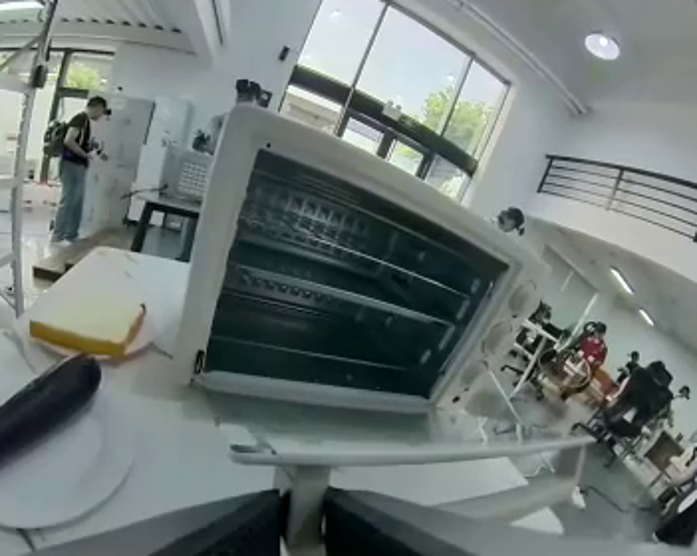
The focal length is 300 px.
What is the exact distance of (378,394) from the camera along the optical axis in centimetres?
36.5

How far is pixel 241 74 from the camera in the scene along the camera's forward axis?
3720mm

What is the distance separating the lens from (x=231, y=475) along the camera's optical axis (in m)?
0.20

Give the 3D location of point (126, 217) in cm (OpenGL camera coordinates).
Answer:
(-300.9, 97.4, -350.2)

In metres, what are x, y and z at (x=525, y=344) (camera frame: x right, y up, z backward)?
(2.298, -0.771, -3.592)

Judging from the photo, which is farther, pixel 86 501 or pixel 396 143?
pixel 396 143

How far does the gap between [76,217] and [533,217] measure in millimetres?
6888

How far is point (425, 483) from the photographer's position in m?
0.29

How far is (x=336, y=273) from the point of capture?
30.4 centimetres

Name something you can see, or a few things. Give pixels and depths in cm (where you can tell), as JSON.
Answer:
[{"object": "interior racks", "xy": [352, 296], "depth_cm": 31.0}, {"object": "white plate", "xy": [54, 487], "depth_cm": 10.9}, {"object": "door handle", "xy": [412, 451]}]

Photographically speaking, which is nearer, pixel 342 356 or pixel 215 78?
pixel 342 356

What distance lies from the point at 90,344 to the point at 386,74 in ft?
17.71

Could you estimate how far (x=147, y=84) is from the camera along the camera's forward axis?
3.33m

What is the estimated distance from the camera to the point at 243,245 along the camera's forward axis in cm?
25.1

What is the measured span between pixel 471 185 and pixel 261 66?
373.7 centimetres

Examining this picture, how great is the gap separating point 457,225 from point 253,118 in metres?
0.22

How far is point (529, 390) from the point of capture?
3.53 meters

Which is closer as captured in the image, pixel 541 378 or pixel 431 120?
pixel 541 378
